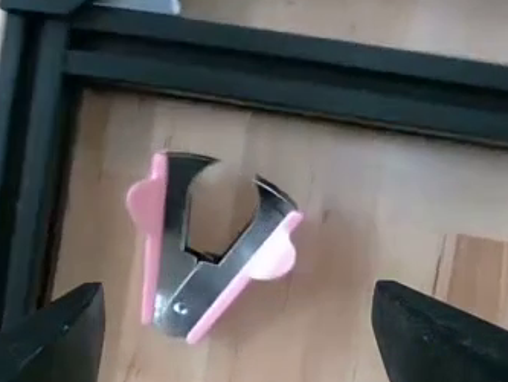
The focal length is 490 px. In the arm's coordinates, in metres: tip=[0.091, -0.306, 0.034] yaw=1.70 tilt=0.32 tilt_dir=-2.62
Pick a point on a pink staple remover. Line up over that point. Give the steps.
Pink staple remover: at (182, 289)
Going straight down, the gripper lands at: (251, 275)
Error right in the image ~ -0.020 m
Error up in the image ~ -0.005 m
Image right, in the arm's axes = (cos(yaw), sin(yaw)) = (cos(1.70), sin(1.70)) = (-0.129, 0.992)
Image up, in the arm's axes = (-sin(yaw), cos(yaw)) = (-0.992, -0.129)
Move = error right * image right + error up * image up = -0.020 * (-0.129, 0.992) + (-0.005) * (-0.992, -0.129) = (0.008, -0.019) m
Target = tip + move = (0.091, -0.306) + (0.008, -0.019) = (0.099, -0.325) m
Distance to move = sqrt(0.008**2 + (-0.019)**2) = 0.021 m
Lined up already (within 0.02 m)? 0.021 >= 0.02, so no
